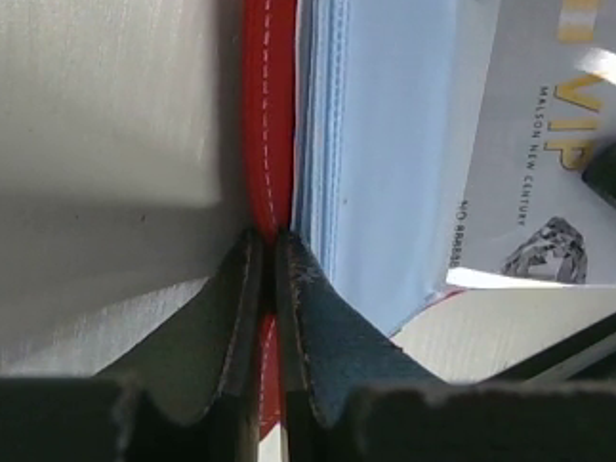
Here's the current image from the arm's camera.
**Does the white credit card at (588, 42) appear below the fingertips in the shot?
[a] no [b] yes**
a

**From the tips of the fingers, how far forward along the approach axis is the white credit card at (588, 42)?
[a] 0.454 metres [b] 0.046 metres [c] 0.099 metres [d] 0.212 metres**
b

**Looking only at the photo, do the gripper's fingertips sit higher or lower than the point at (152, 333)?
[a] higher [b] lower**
a

